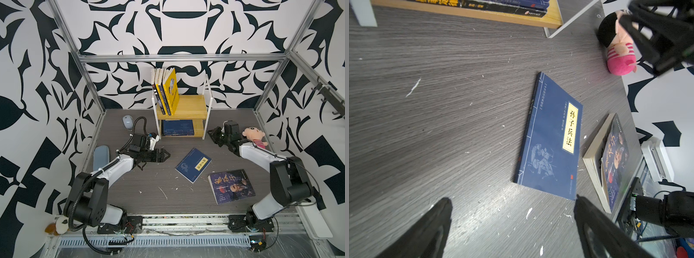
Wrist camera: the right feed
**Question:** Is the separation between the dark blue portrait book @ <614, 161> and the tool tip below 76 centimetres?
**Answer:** yes

